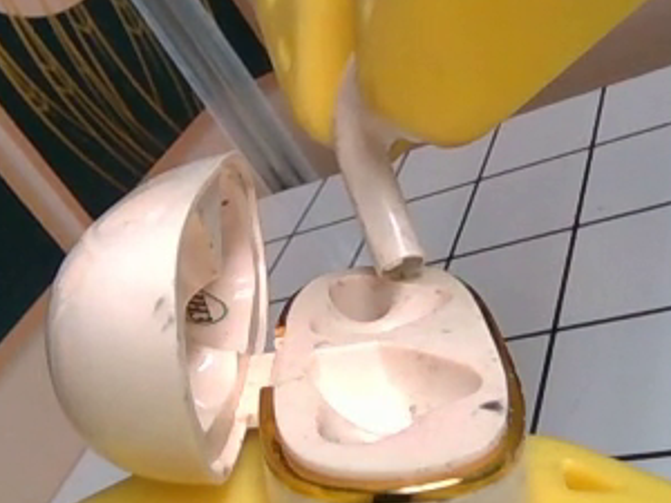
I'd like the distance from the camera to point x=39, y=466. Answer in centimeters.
Close to 69.7 centimeters.
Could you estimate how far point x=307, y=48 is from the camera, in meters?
It's about 0.116 meters away.
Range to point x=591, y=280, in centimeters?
About 54.3 centimeters from the camera.
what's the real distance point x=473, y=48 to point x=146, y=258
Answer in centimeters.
Looks like 4.4 centimeters.
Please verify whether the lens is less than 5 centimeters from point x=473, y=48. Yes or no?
no
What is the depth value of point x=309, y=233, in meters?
Close to 0.824 meters.
